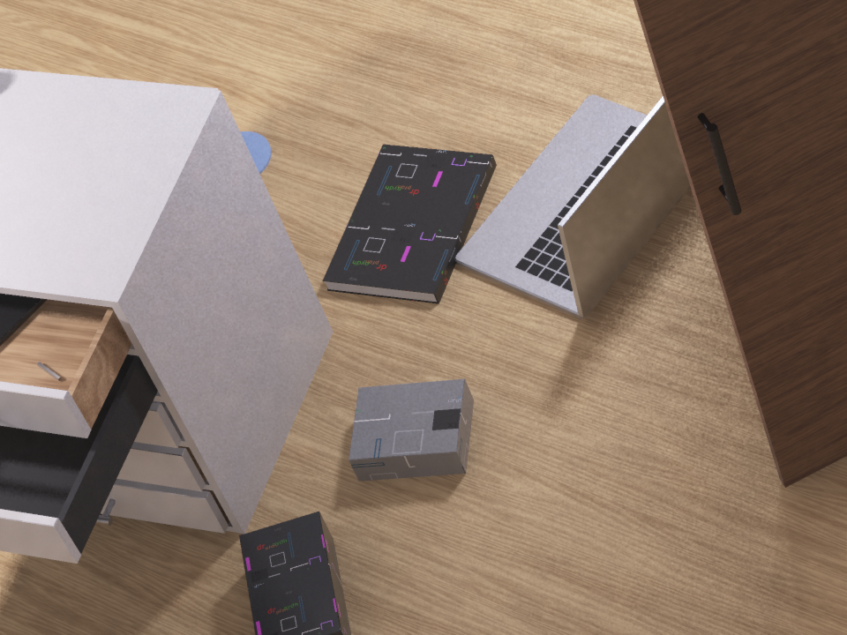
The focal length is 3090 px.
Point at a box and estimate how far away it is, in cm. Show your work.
Position in the image: (411, 430)
Edge pixels: (352, 434), (471, 425)
Span in the image = √((471 − 352)² + (434 − 425)²) = 119 px
True span ≈ 14.7 cm
Distance = focal length × true span / span in the image = 3090 × 14.7 / 119 = 381.7 cm
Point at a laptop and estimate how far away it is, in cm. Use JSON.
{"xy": [596, 219], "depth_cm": 380.0}
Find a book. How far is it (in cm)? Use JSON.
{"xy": [410, 223], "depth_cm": 404.9}
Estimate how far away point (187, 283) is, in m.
3.623
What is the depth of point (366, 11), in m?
4.349
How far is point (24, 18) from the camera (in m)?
4.530
